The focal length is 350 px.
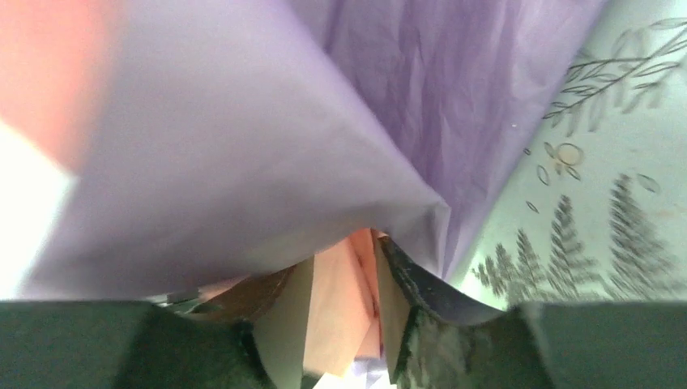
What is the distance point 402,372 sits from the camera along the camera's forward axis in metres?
0.094

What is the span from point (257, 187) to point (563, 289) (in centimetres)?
10.7

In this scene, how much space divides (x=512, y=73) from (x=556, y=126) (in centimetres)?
2.4

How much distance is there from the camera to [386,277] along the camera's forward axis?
0.125 m

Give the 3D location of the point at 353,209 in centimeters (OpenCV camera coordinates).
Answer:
(0.2, 0.4, 13.0)

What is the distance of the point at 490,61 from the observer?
0.413 ft

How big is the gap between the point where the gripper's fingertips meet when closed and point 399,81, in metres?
0.073

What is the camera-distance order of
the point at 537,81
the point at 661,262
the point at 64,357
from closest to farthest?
the point at 64,357, the point at 661,262, the point at 537,81

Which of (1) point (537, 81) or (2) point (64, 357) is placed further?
(1) point (537, 81)

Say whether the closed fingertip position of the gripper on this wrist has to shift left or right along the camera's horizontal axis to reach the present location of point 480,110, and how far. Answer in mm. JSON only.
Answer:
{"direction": "right", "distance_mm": 51}

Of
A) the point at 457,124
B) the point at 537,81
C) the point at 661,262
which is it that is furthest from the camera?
the point at 457,124

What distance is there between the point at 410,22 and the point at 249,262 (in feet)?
0.365

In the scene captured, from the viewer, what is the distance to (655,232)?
0.306 ft

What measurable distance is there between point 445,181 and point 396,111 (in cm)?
3.9

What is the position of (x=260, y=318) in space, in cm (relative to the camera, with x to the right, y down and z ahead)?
(-1.7, 2.3, 6.8)

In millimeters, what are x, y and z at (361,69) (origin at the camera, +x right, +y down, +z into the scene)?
(7, -59, 160)

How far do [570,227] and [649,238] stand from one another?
0.021m

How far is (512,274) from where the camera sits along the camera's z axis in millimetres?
135

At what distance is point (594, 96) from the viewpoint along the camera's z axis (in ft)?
0.335

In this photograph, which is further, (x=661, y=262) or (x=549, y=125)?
(x=549, y=125)

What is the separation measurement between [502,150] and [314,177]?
70 millimetres

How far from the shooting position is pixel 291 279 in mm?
101

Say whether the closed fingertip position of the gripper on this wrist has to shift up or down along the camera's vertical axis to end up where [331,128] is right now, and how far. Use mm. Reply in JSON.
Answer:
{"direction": "up", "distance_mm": 42}

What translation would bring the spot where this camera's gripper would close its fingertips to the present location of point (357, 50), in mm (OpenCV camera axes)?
(6, -84, 7)

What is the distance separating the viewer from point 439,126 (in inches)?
5.67

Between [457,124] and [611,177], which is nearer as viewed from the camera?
[611,177]

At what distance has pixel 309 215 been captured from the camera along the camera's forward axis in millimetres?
121
